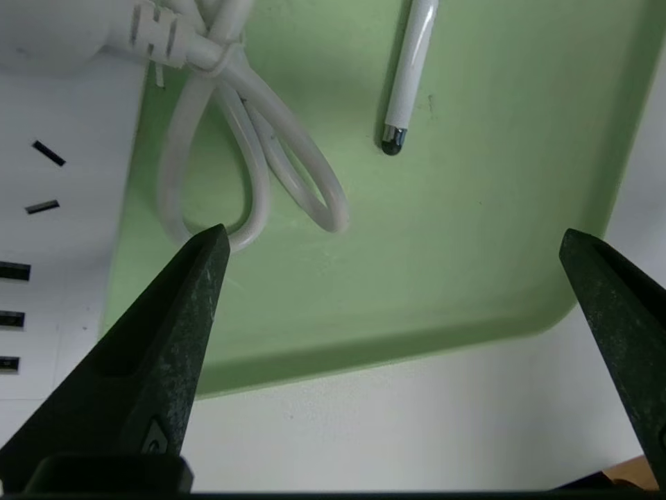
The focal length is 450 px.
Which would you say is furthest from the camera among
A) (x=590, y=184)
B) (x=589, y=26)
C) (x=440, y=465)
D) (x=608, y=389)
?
(x=608, y=389)

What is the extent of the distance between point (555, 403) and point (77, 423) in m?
0.303

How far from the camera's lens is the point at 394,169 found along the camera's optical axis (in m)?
0.179

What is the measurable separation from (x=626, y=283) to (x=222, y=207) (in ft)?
0.412

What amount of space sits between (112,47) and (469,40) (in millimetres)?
126

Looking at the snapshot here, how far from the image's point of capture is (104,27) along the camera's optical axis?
0.301ft

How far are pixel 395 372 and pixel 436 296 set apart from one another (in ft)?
0.148

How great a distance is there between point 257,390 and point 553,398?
0.673 ft

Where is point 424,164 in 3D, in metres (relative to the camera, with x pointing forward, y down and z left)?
(0.183, -0.035, -0.038)

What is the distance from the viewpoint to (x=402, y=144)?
168 millimetres

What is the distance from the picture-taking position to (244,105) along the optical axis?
0.493 ft

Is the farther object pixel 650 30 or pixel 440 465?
pixel 440 465

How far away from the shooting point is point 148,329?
0.087 metres

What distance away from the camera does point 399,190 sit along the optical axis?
0.184 meters

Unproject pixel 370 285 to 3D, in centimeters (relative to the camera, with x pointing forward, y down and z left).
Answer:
(19.7, 1.6, -1.7)

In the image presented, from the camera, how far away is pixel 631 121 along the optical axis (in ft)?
0.687

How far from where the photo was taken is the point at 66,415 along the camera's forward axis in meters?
0.070

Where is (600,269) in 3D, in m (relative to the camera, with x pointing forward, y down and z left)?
(0.096, 0.004, -0.060)

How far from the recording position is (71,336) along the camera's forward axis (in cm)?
12.9

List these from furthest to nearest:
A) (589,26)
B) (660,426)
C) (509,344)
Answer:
(509,344), (589,26), (660,426)

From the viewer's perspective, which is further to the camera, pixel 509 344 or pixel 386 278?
pixel 509 344

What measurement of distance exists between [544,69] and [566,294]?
124 mm
